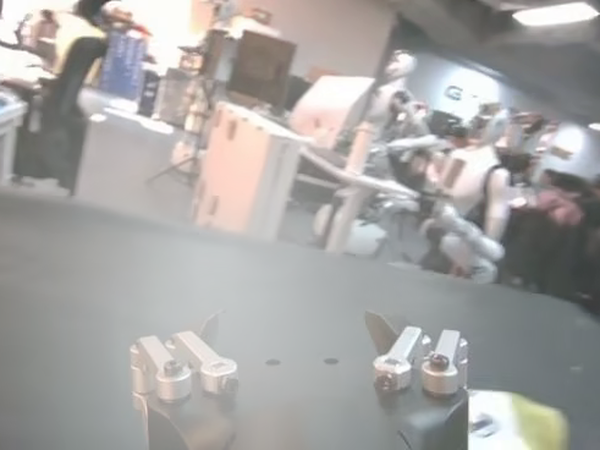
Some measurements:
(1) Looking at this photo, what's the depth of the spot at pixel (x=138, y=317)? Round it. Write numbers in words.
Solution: thirty-four centimetres
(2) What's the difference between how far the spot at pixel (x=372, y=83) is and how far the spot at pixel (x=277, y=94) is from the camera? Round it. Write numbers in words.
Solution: thirty-three centimetres
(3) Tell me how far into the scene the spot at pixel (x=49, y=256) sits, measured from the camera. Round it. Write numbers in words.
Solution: thirty-eight centimetres
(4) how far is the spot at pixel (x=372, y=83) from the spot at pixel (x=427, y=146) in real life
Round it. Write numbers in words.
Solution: sixty-nine centimetres
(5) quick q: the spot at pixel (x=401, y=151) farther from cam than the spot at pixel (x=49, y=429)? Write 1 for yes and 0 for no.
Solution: 1
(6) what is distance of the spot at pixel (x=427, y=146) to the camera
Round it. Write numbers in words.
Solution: two hundred eighty-five centimetres
